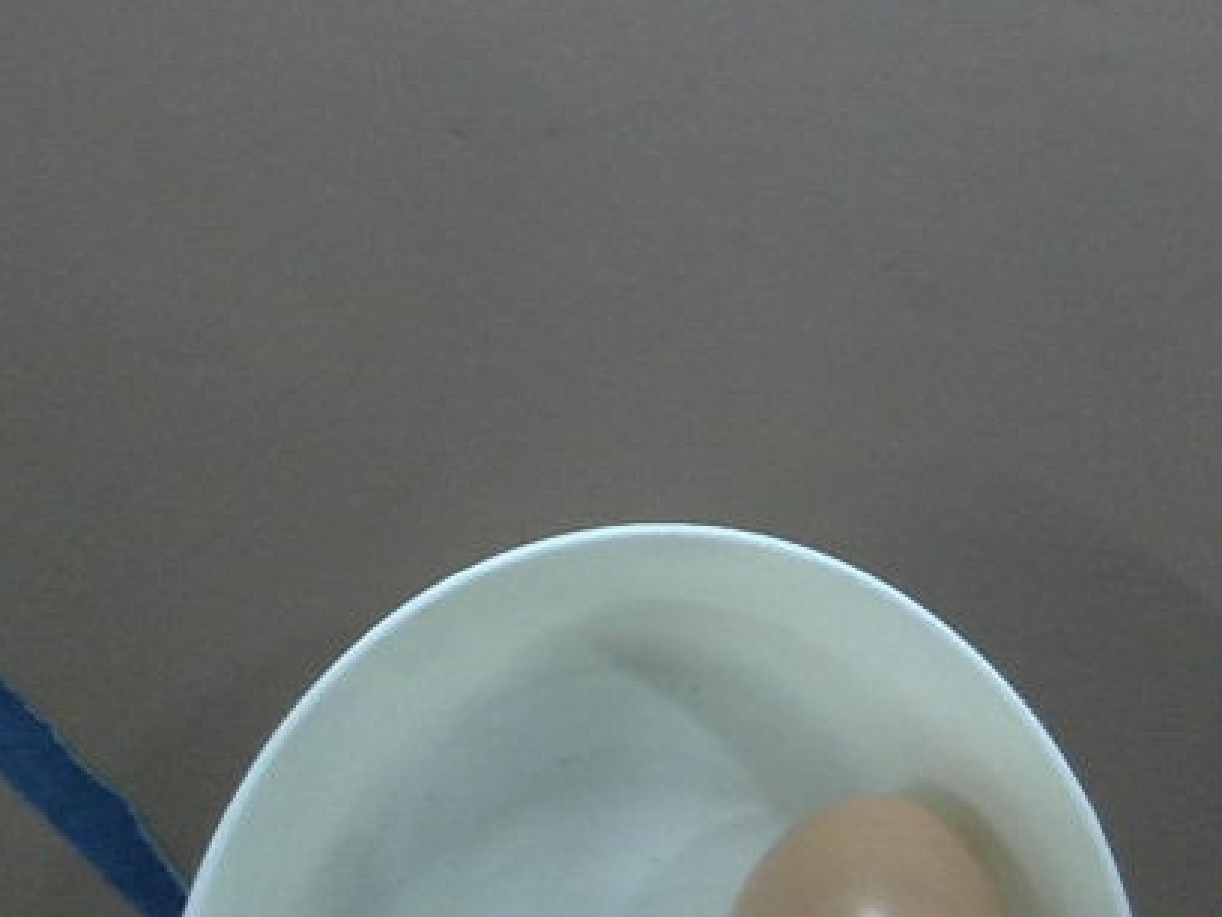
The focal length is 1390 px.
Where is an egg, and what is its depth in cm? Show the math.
Location: (873, 885)
Edges: (748, 881), (990, 881)
Size in pixels = 990 - 748 = 242 px
Real size ≈ 3.5 cm
Depth = focal length × real size / size in pixels = 1390 × 3.5 / 242 = 20.1 cm
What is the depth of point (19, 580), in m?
0.222
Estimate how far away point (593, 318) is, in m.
0.244
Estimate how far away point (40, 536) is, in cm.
22.4
